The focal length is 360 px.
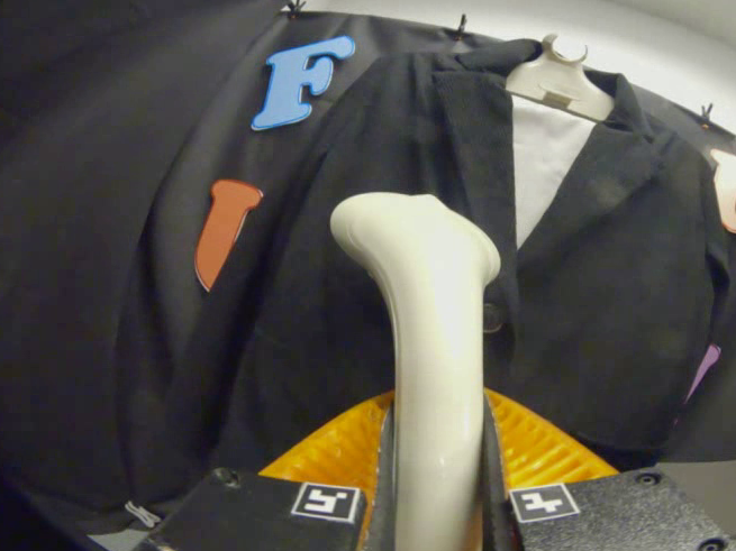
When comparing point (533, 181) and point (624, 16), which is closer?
point (533, 181)

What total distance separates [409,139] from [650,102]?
975 millimetres

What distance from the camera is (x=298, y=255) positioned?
26.7cm

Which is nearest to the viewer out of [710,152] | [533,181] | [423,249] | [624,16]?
[423,249]

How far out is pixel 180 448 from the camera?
26.8 cm

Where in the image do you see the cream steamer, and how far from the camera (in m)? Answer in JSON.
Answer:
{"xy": [429, 377], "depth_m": 0.116}

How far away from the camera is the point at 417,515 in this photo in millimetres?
87

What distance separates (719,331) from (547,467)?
100.4cm

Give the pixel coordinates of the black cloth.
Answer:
[52,209]

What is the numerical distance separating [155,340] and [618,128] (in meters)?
1.092

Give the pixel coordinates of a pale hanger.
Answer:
(557,79)

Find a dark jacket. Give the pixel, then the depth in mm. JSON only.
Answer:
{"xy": [614, 288], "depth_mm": 232}

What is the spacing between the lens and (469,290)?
0.136 m

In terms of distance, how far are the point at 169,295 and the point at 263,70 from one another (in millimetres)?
762

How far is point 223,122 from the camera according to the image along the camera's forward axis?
0.831 m

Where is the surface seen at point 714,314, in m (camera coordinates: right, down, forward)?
(0.316, 0.053, 0.220)

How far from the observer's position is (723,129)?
61.7cm

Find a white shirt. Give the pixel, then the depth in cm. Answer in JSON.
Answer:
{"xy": [542, 165], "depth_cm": 26.3}

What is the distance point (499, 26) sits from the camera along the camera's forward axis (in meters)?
1.189

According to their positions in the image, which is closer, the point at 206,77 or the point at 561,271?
the point at 561,271

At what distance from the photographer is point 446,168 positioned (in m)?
0.266

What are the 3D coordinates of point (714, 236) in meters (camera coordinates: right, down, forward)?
(0.333, -0.037, 0.230)
